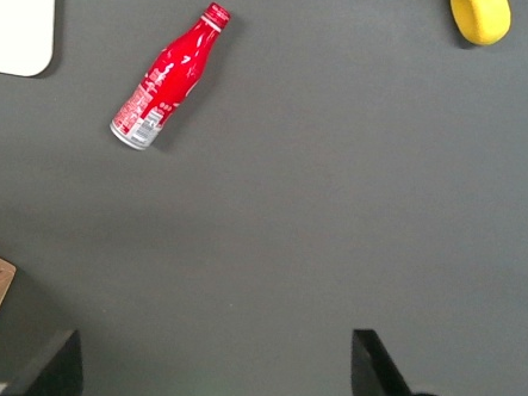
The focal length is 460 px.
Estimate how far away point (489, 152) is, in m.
0.574
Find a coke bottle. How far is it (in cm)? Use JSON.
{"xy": [178, 67], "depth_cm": 50.3}
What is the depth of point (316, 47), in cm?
54.8
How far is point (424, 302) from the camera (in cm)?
62.7
